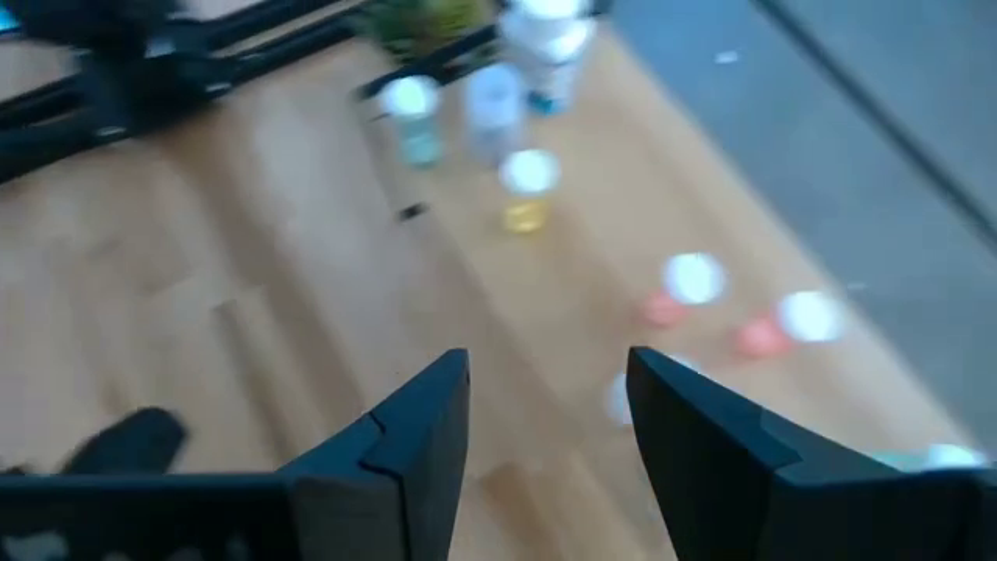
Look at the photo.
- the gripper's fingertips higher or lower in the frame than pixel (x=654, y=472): higher
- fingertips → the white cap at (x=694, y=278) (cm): 17.2
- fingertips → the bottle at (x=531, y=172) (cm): 18.3
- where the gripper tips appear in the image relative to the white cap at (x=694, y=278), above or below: below
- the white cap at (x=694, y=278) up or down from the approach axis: down
